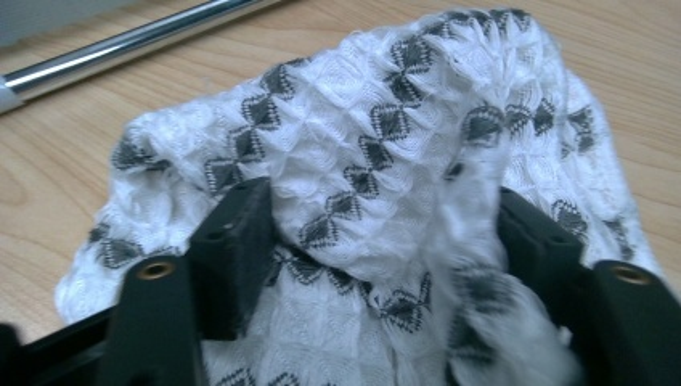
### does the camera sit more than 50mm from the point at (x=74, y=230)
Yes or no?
yes

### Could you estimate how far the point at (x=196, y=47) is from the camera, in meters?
0.148

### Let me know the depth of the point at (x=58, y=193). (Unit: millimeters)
114

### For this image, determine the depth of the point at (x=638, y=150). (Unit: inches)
5.3

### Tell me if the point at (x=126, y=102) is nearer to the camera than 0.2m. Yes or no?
yes

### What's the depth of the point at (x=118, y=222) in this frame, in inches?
3.6

